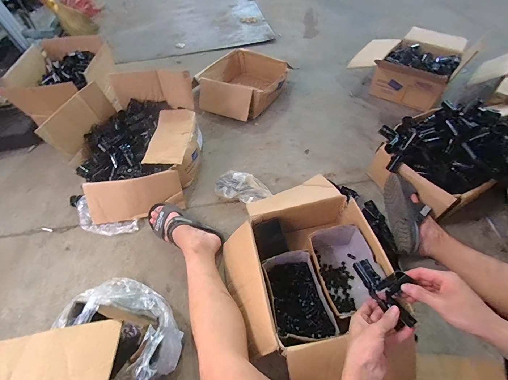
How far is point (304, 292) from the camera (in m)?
0.572
